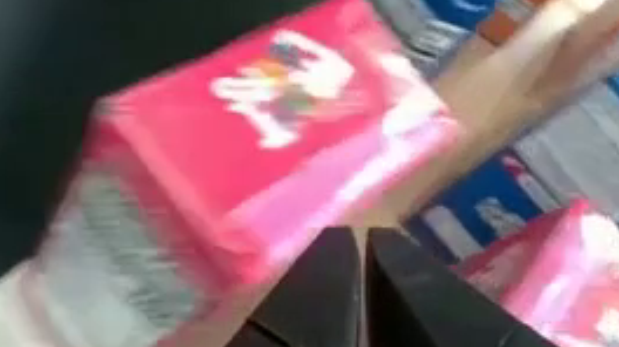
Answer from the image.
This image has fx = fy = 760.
Of the red box at (x=259, y=155) and the surface at (x=418, y=291), nearest the camera position is the surface at (x=418, y=291).
Of the surface at (x=207, y=12) and the surface at (x=301, y=282), the one in front from the camera's view is the surface at (x=301, y=282).
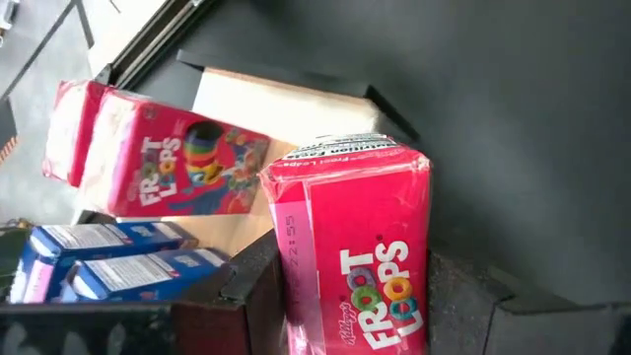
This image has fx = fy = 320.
Of the surface at (x=453, y=35) and the surface at (x=348, y=249), nearest the camera position is the surface at (x=348, y=249).
Of the surface at (x=12, y=125) and the held box at (x=357, y=258), the one in front from the camera's view is the held box at (x=357, y=258).
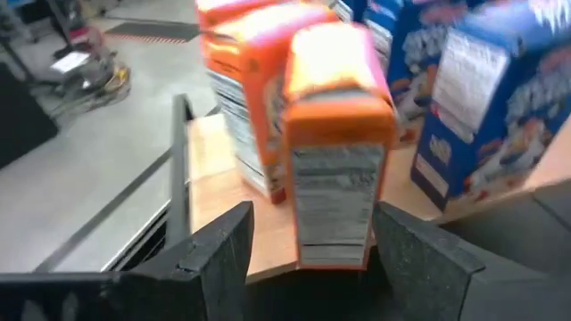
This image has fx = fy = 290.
Of the surface at (x=459, y=295) and the surface at (x=352, y=177), nearest the camera position is the surface at (x=459, y=295).
Of the surface at (x=540, y=111) and the surface at (x=327, y=184), the one in front from the camera's view is the surface at (x=327, y=184).
